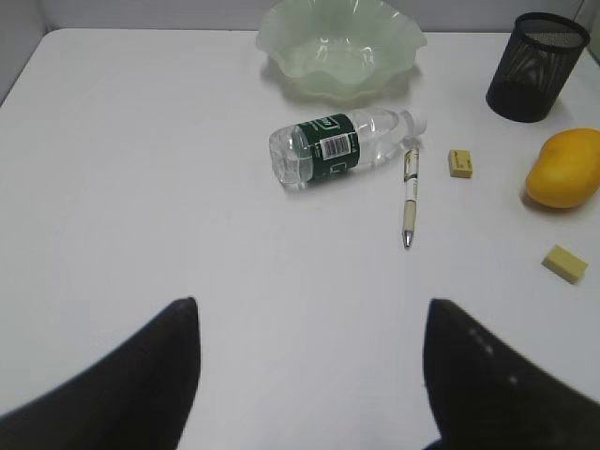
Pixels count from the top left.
> Putting the bottle at <311, 150> and the mango in a lunchbox without changing their sideways order in the image, on which side does the bottle at <311, 150> end up: right or left?
left
> From which side of the photo should a sideways-moving cover start so that the bottle at <311, 150> stays visible longer than the mango, left or right?
right
